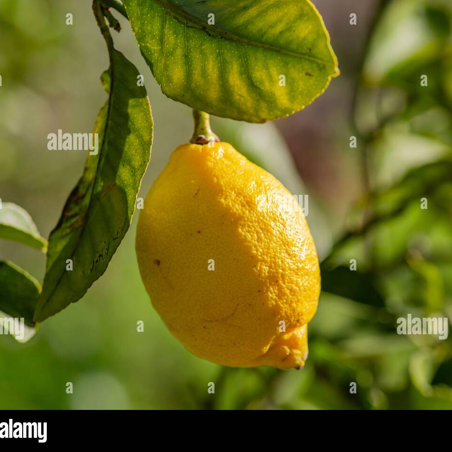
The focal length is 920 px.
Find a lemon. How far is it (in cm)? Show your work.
Pixel: (228, 259)
Opposite edges: (180, 146), (274, 366)
Size in the image = √((274 - 180)² + (366 - 146)²) = 239 px
Actual size ≈ 8.5 cm
Distance = focal length × actual size / size in the image = 920 × 8.5 / 239 = 32.7 cm
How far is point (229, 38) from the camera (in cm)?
31.6
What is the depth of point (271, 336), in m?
0.334
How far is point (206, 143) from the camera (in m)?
0.355
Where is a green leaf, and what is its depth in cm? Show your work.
Pixel: (100, 191)
Opposite edges: (58, 311), (134, 65)
Size in the image = √((134 - 58)² + (311 - 65)²) = 257 px
Actual size ≈ 9.0 cm
Distance = focal length × actual size / size in the image = 920 × 9.0 / 257 = 32.2 cm
